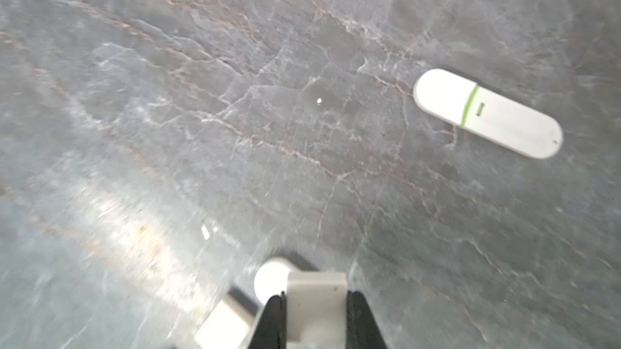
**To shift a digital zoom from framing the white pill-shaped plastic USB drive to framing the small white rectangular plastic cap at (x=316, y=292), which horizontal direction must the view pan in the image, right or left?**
Left.

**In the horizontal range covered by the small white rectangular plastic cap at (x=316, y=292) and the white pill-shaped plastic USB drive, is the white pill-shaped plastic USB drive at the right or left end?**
Right.

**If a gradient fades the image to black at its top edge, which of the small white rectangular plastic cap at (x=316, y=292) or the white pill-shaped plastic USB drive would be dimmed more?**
The white pill-shaped plastic USB drive.

